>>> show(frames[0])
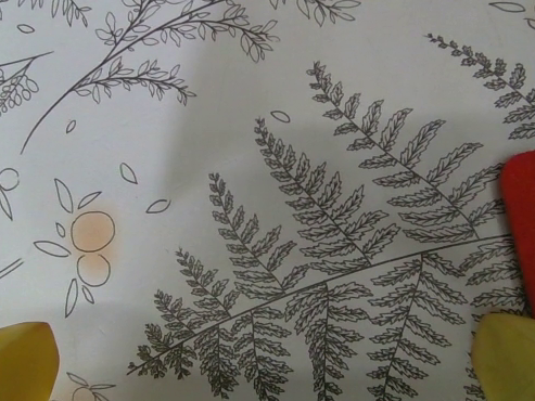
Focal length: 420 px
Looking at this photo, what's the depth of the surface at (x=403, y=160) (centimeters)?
10.1 centimeters
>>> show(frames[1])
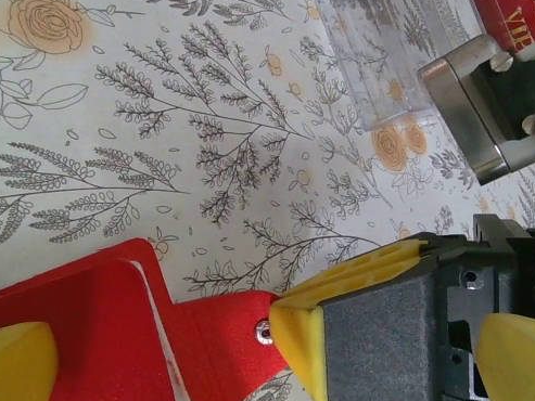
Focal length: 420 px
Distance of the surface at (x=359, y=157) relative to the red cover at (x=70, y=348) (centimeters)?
19.7 centimeters
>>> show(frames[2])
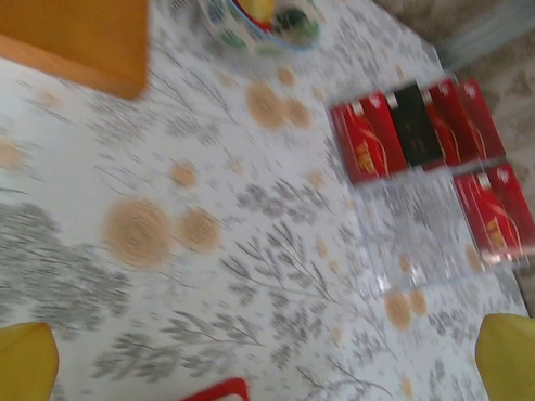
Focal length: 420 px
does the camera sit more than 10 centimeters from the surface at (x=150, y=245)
yes
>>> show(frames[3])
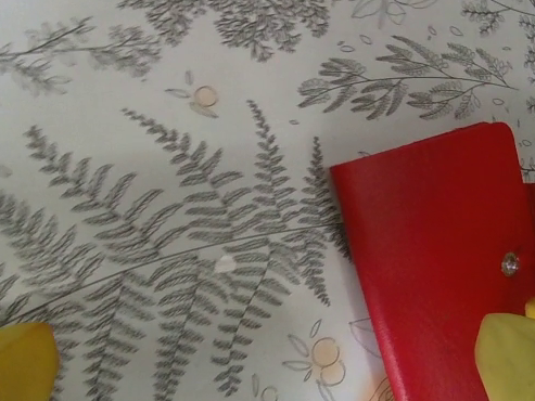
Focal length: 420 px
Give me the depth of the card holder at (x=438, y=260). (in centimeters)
15.5 centimeters
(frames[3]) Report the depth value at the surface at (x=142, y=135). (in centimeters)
13.8 centimeters
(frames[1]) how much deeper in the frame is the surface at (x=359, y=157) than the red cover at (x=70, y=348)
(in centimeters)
14.0 centimeters
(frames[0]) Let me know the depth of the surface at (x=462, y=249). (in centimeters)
9.8 centimeters
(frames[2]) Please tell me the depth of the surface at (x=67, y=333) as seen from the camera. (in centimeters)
19.9 centimeters
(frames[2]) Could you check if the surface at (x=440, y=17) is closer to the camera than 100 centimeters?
yes
